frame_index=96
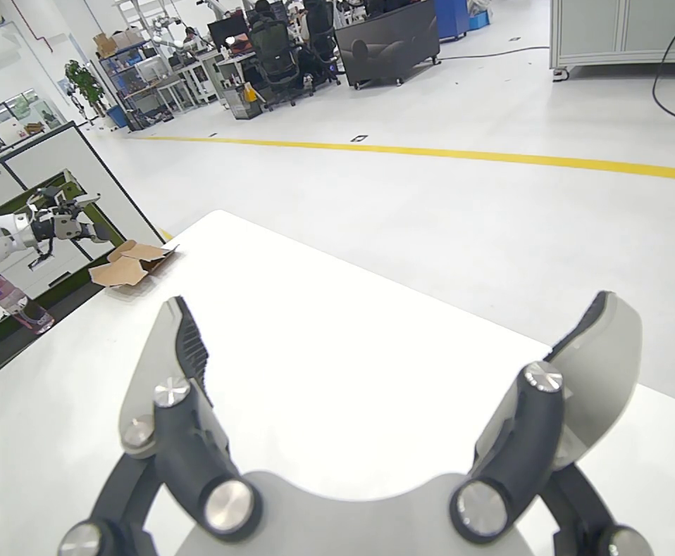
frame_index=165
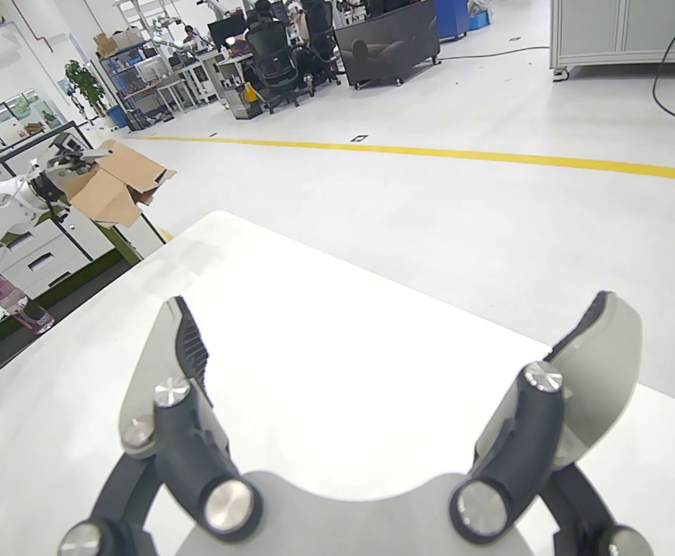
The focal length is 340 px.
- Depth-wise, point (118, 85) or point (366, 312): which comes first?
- point (366, 312)
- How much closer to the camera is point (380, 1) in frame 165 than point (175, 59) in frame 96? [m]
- 0.98 m
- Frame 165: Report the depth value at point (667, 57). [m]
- 1.74 m
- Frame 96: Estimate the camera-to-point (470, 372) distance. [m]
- 0.34 m
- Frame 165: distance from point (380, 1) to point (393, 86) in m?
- 0.78 m
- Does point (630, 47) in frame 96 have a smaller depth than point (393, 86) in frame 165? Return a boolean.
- true
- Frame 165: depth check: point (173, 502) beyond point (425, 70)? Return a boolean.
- false
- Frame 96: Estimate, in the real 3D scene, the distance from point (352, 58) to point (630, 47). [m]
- 2.47 m
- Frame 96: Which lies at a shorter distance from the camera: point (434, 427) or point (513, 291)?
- point (434, 427)
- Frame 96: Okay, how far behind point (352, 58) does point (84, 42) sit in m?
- 0.66 m
